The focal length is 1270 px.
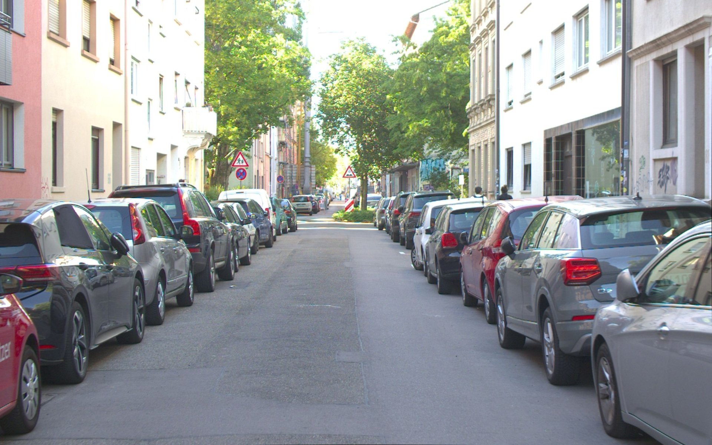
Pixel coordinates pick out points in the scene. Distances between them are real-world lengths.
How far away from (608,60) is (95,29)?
1263 centimetres

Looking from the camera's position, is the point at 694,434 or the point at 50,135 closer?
the point at 694,434

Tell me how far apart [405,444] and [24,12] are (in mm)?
19860

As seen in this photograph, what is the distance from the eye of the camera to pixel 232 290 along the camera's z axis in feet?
66.6

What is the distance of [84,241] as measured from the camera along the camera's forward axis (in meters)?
11.1

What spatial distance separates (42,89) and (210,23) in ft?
104

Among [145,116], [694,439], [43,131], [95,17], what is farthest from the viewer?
[145,116]

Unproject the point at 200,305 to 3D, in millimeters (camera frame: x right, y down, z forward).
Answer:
(-2120, 1209, 17599)

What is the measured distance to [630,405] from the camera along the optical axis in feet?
25.7

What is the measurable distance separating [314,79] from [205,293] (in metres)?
56.8

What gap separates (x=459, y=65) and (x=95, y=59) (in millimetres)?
29904

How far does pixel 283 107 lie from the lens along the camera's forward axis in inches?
2550

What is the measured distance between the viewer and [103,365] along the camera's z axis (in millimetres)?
11439

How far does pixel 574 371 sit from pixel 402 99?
196 ft

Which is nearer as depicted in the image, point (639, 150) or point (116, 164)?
point (639, 150)

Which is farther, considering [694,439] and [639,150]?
[639,150]

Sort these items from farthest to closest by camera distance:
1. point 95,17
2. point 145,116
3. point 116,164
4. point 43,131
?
point 145,116 > point 116,164 > point 95,17 > point 43,131

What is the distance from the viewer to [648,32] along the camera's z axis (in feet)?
77.5

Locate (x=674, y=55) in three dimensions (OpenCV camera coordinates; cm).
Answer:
(545, -274, 2156)

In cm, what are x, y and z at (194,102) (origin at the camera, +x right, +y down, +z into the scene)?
(-640, -460, 5114)

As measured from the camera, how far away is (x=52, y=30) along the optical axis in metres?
26.9

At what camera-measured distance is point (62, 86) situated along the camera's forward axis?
2815cm

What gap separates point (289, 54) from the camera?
72296mm
